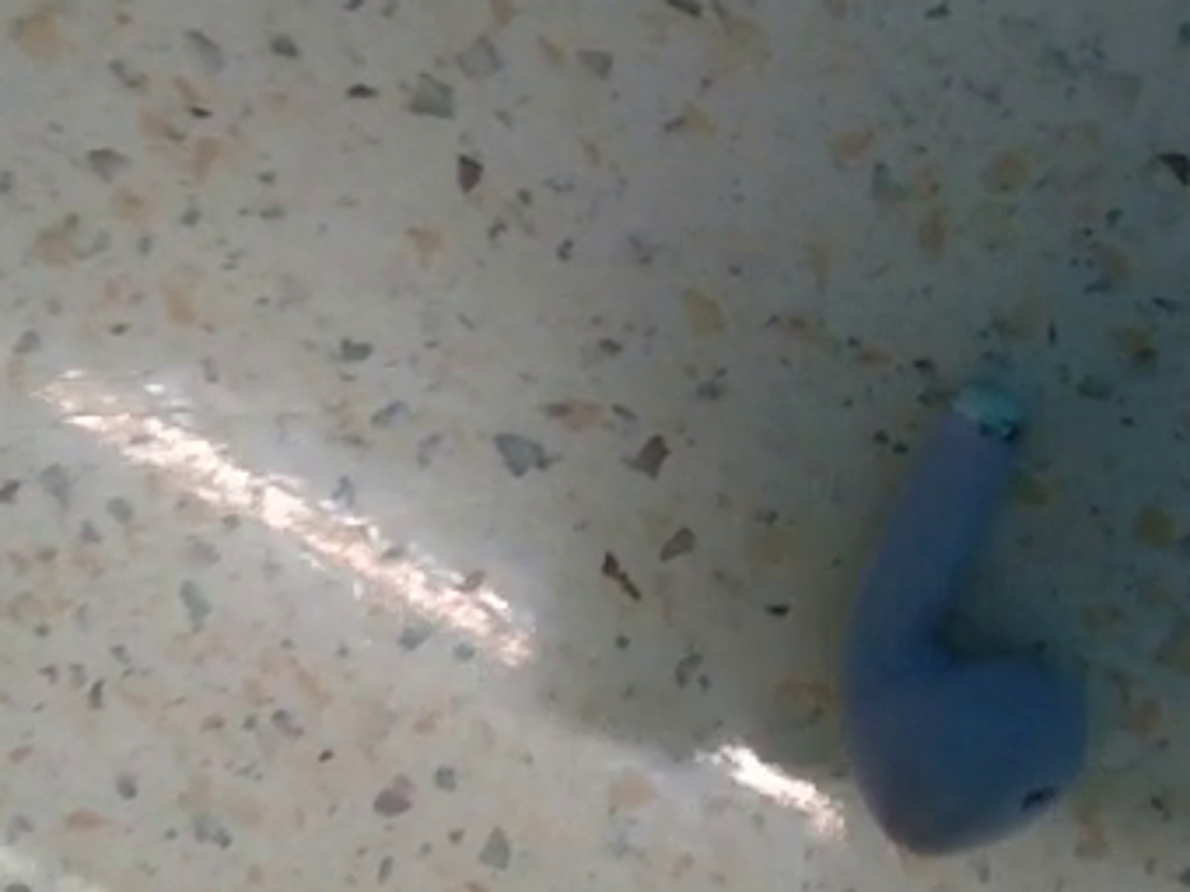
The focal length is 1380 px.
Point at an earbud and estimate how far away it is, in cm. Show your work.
Position in the image: (957, 683)
Opposite edges: (912, 463), (993, 835)
Size in the image = √((993 - 912)² + (835 - 463)²) = 381 px
Physical size ≈ 2.8 cm
Distance from the camera = focal length · physical size / size in the image = 1380 · 2.8 / 381 = 10.1 cm
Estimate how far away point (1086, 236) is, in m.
0.089
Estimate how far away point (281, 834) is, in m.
0.121
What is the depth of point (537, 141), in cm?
9.5
